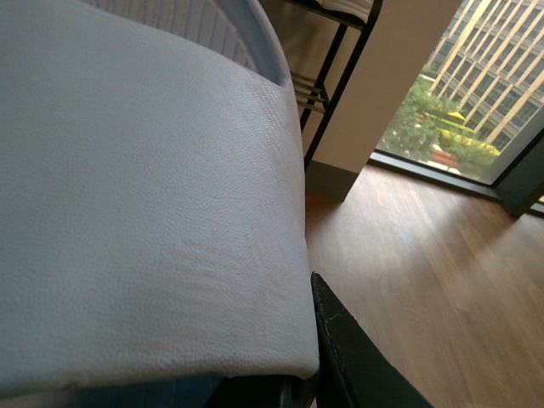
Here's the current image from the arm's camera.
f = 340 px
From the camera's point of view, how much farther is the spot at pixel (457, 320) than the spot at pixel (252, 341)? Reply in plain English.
783 mm.
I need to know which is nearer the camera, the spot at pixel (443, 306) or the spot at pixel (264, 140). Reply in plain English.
It looks like the spot at pixel (264, 140) is nearer.
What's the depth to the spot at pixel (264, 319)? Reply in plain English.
I'd say 65 mm.
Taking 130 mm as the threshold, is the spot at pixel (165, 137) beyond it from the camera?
no
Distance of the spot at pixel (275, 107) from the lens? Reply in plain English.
88 mm, roughly.
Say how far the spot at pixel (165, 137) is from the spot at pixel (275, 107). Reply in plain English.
Somewhere around 34 mm.
